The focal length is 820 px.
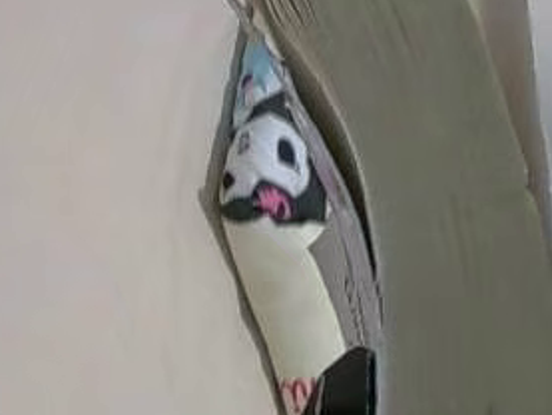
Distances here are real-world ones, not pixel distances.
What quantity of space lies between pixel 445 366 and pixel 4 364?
0.41 m

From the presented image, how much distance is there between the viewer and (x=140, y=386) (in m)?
0.54

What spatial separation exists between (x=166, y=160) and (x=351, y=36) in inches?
20.62

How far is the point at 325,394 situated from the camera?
0.294 feet

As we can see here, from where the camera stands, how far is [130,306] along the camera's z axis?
0.54 metres

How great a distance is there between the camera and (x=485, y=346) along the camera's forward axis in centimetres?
7.2

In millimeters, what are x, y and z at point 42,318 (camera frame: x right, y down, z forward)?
(-129, 62, 475)

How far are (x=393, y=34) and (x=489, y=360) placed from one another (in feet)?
0.11

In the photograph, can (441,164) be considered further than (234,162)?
No

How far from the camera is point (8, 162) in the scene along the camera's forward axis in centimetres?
47.2

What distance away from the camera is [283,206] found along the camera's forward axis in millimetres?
636

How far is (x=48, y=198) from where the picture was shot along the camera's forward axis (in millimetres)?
493

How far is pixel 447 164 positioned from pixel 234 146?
22.78 inches

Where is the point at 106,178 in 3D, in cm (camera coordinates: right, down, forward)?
(-10.6, -1.8, 53.9)

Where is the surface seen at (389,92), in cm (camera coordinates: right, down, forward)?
(1.1, -1.1, 8.1)

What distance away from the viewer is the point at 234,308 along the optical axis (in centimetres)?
65.0

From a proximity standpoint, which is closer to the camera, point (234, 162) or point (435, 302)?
point (435, 302)

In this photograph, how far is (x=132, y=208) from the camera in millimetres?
557
